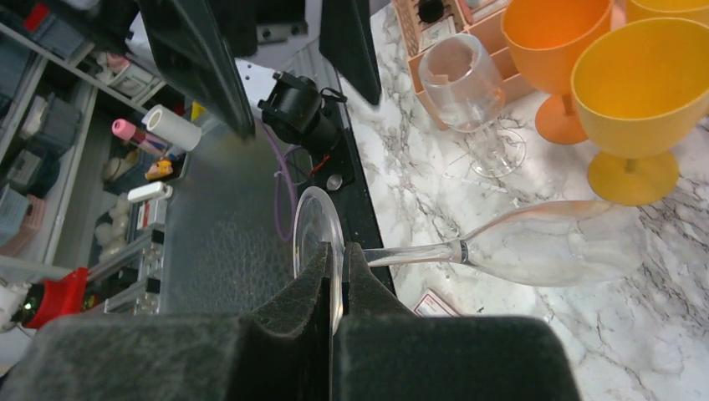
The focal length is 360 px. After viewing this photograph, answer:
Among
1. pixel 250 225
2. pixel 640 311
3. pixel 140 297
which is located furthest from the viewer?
pixel 140 297

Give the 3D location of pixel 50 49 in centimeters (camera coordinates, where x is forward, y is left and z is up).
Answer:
(200.3, 170.7, 85.6)

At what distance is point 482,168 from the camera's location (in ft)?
1.51

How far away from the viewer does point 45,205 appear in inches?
73.15

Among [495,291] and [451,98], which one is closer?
[451,98]

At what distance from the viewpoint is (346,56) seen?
217 mm

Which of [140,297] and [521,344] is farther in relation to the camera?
[140,297]

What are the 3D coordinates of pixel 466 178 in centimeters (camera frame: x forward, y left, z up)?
(47.0, -14.2, 3.2)

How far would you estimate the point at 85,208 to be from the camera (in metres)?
2.29

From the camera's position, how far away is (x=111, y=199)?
8.109ft

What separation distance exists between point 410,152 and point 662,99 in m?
0.31

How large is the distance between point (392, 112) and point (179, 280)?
0.53 metres

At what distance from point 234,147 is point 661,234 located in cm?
73.3

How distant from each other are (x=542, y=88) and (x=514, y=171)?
0.12 meters

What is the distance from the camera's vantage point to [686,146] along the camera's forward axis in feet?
1.16

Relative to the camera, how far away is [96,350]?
0.03 metres

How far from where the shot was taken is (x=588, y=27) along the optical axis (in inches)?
12.98
